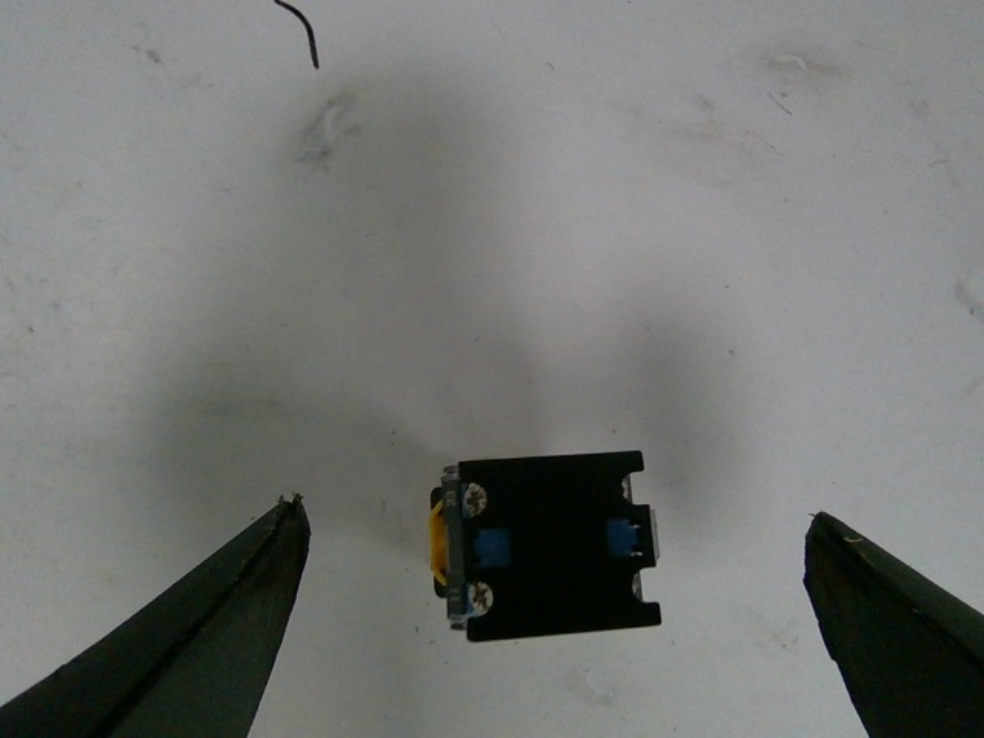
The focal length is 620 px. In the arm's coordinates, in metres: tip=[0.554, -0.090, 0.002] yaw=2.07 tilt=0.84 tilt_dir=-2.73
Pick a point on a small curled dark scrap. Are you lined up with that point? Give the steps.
Small curled dark scrap: pixel (312, 45)
Where the gripper would land if it went straight down: (540, 510)
Error right in the picture ≈ -0.065 m
Error up in the picture ≈ 0.159 m
Picture right, in the arm's axes = (cos(yaw), sin(yaw)) = (cos(2.07), sin(2.07)) = (-0.479, 0.878)
Picture up, in the arm's axes = (-sin(yaw), cos(yaw)) = (-0.878, -0.479)
Move = error right × picture right + error up × picture up = -0.065 × (-0.479, 0.878) + 0.159 × (-0.878, -0.479) = (-0.108, -0.133) m
Target = tip + move = (0.554, -0.090) + (-0.108, -0.133) = (0.446, -0.223) m
Length of the move = √((-0.108)² + (-0.133)²) = 0.171 m
Lined up (within 0.02 m)? 0.171 ≥ 0.02, so no
